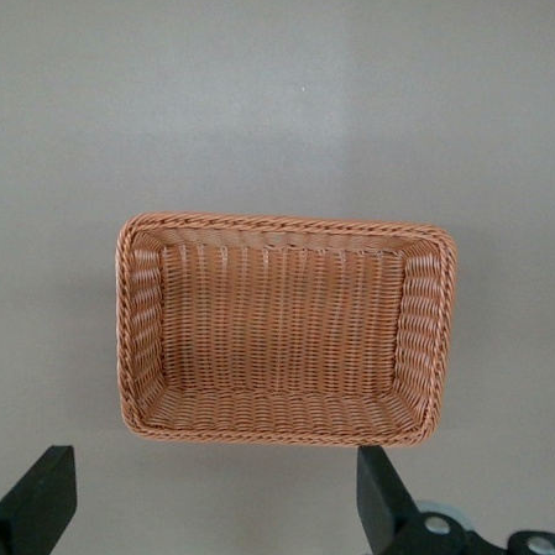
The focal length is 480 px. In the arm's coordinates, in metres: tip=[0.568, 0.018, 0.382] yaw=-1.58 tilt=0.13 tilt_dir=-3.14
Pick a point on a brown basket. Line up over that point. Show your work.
Brown basket: at (270, 328)
Going straight down, the gripper lands at: (237, 259)
Error right in the picture: about 0.035 m
Error up in the picture: about -0.080 m
Picture right, in the arm's axes = (cos(yaw), sin(yaw)) = (cos(-1.58), sin(-1.58)) = (-0.009, -1.000)
Picture up, in the arm's axes = (-sin(yaw), cos(yaw)) = (1.000, -0.009)
Move = error right * picture right + error up * picture up = 0.035 * (-0.009, -1.000) + (-0.080) * (1.000, -0.009) = (-0.080, -0.034) m
Target = tip + move = (0.568, 0.018) + (-0.080, -0.034) = (0.488, -0.016) m
Distance to move = sqrt((-0.080)^2 + (-0.034)^2) = 0.087 m
Lined up before the move (within 0.02 m)? 0.087 >= 0.02, so no
